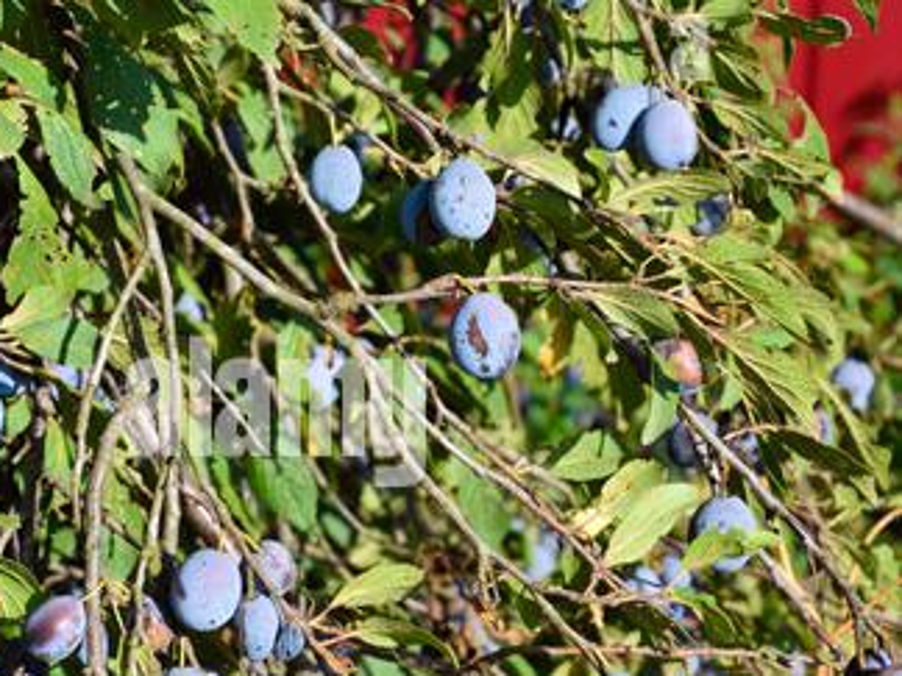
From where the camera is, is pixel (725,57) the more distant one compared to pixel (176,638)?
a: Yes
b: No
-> a
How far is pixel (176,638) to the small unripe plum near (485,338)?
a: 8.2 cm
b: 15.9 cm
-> b
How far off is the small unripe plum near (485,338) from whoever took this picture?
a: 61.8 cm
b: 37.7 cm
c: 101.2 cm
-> c
